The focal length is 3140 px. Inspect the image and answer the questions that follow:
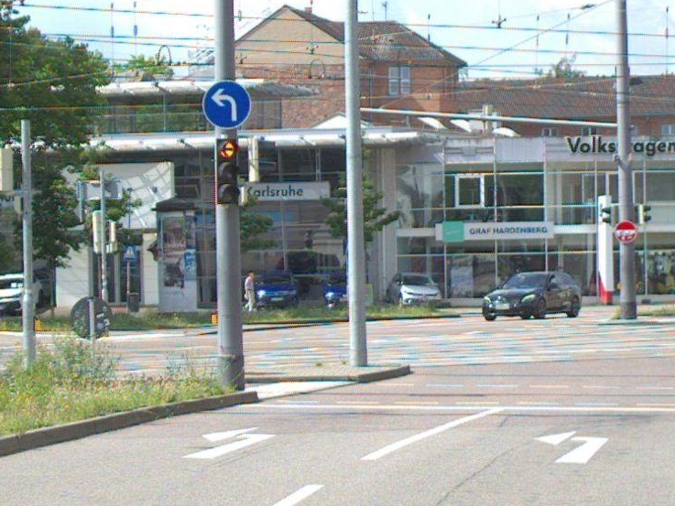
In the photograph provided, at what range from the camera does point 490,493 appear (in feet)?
69.1

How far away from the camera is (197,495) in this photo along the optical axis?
20360mm

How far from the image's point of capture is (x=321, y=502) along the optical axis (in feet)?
64.4

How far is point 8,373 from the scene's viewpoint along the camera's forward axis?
3267 centimetres

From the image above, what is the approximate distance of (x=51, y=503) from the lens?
19333mm

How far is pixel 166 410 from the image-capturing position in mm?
30653

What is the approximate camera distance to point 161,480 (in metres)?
21.9
